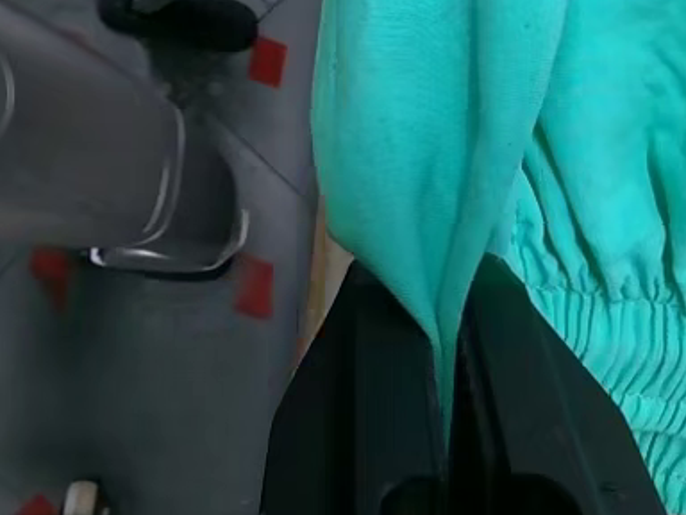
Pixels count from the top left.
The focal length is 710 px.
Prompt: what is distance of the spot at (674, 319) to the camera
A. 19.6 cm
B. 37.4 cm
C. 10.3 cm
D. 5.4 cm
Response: C

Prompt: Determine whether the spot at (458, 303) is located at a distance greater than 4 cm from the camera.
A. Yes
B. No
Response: A

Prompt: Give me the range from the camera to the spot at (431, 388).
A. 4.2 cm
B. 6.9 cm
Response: B

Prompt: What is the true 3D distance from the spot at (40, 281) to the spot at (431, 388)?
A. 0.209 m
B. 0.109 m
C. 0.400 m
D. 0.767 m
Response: D

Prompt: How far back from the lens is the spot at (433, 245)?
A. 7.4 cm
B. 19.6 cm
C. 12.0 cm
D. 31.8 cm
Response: A

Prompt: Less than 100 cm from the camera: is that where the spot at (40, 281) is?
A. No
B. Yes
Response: B

